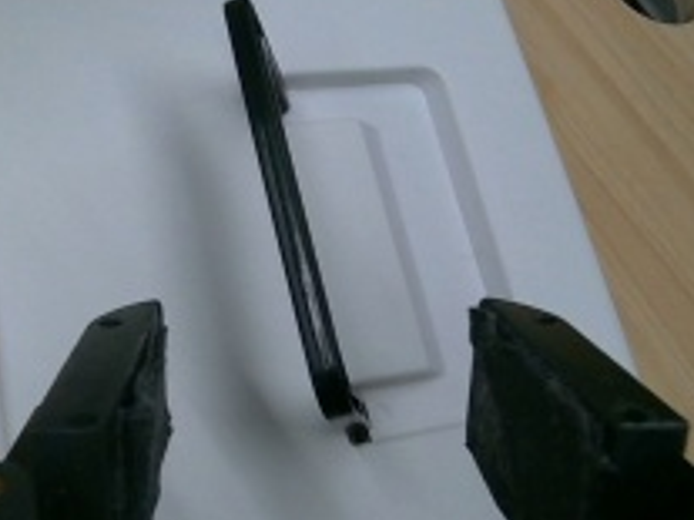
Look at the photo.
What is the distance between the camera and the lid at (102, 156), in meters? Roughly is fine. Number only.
0.20
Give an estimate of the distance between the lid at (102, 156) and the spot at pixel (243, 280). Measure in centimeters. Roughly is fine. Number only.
5
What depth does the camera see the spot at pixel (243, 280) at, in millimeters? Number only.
197
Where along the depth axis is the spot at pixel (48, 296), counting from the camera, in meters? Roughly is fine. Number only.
0.18
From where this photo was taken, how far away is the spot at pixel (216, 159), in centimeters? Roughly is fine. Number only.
21
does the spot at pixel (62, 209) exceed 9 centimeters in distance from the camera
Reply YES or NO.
YES
